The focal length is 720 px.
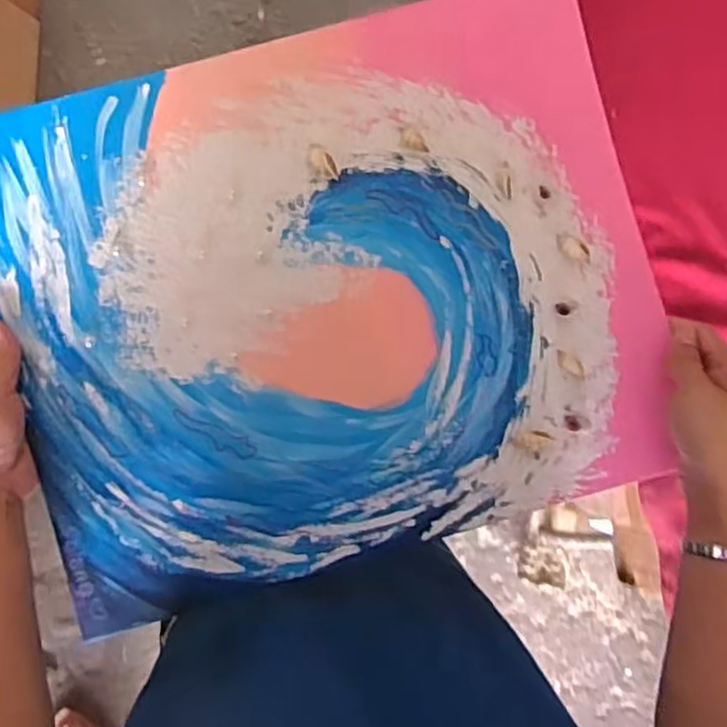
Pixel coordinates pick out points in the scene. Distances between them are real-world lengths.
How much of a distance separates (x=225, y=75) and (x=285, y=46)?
0.162ft

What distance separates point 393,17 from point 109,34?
45.70 inches

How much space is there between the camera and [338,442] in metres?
0.554

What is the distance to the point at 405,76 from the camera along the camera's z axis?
53.7 cm

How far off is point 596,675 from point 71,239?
55.31 inches

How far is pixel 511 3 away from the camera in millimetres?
532

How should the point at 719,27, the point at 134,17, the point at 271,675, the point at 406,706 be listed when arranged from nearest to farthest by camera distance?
the point at 406,706
the point at 271,675
the point at 719,27
the point at 134,17

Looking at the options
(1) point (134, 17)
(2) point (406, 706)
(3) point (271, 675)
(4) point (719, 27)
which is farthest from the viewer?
(1) point (134, 17)

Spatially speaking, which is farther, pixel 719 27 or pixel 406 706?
pixel 719 27

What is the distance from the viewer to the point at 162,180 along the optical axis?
1.710ft

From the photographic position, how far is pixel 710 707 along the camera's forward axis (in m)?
0.501

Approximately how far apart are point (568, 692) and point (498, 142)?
1308mm

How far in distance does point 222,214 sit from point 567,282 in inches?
10.63

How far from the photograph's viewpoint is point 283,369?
548mm

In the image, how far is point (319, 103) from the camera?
0.524 metres

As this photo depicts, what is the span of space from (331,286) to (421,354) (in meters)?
0.088

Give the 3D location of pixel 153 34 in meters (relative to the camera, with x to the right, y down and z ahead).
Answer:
(-0.457, -0.714, 1.470)

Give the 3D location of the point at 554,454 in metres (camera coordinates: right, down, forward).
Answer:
(0.145, 0.068, 0.568)

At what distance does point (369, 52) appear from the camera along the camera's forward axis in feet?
1.733

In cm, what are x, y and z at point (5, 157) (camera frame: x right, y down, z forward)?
(-26.4, -15.2, 49.9)

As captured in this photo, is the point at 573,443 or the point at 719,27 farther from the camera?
the point at 719,27

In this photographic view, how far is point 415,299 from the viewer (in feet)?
1.823
